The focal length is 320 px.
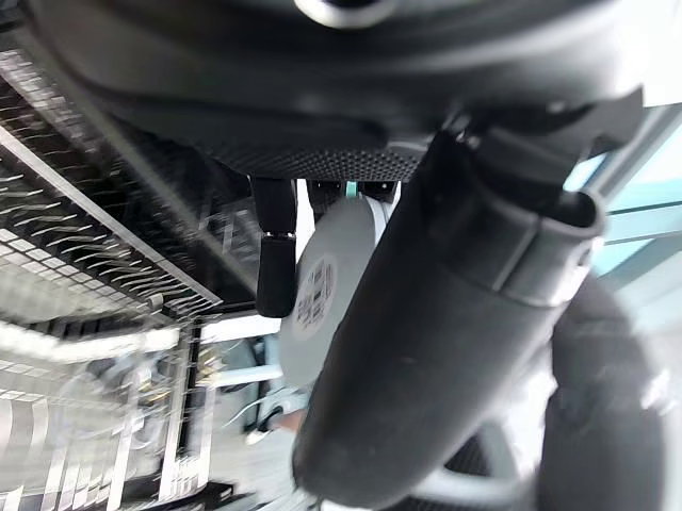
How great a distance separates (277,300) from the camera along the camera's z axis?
146mm

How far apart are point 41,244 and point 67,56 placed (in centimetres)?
47.4

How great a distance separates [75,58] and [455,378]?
0.07 metres

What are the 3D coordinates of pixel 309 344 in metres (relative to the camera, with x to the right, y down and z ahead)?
(-0.018, 0.028, 0.122)

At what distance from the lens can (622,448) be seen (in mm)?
80

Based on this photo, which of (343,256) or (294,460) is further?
(343,256)

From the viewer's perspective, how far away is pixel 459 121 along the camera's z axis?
1.87 inches

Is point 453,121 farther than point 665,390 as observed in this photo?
No

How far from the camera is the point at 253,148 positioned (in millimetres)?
71

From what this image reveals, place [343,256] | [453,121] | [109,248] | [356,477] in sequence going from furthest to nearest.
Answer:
[109,248], [343,256], [356,477], [453,121]

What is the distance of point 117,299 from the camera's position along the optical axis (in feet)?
1.67

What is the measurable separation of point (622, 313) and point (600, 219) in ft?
0.18

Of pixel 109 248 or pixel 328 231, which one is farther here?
pixel 109 248

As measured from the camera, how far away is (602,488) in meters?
0.08

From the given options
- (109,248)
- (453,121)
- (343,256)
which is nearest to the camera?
(453,121)

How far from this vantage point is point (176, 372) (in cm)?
55.2

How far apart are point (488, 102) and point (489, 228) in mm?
17

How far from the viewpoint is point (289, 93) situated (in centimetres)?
4.4

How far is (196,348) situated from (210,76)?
25.32 inches

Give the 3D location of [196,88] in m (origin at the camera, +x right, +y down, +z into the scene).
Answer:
(-0.022, -0.025, 0.044)

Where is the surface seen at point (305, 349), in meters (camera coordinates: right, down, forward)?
(-0.020, 0.031, 0.125)

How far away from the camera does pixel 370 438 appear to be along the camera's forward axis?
0.206 ft

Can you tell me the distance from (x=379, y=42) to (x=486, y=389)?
0.181ft
